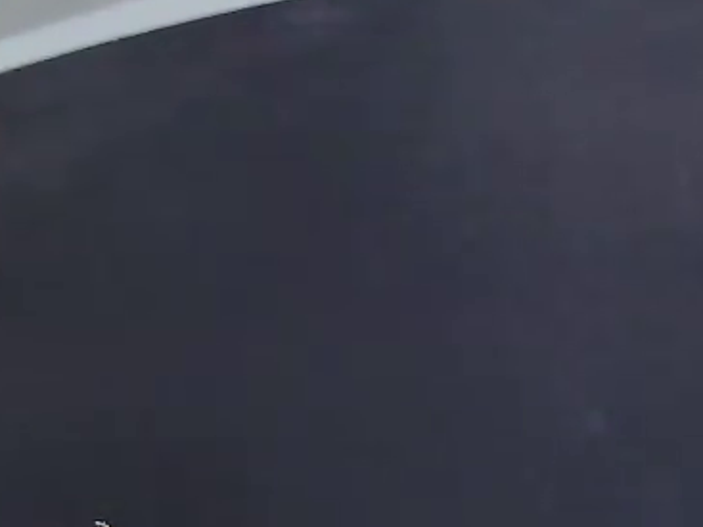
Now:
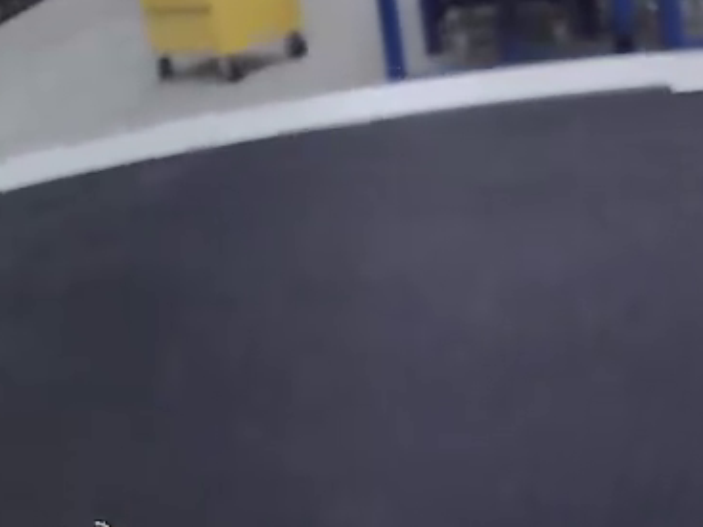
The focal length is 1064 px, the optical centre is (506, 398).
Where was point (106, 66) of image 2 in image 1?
out of view
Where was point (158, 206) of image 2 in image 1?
[322, 49]
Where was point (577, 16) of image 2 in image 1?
out of view
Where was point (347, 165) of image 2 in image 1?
[521, 11]
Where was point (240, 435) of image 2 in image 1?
[435, 327]
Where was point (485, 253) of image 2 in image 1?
[674, 124]
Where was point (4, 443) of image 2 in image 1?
[178, 328]
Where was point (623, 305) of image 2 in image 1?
out of view
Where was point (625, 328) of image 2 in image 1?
out of view
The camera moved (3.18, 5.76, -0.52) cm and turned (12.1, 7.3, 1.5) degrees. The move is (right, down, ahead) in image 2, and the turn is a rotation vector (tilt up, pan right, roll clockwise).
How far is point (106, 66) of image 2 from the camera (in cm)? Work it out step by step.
Match in image 1: out of view, so can't triangulate
Estimated depth ≈ 401.4 cm
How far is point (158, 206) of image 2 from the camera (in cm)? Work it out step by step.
Match in image 1: (322, 49)
Lens distortion: too large to triangulate
Estimated depth ≈ 85.5 cm
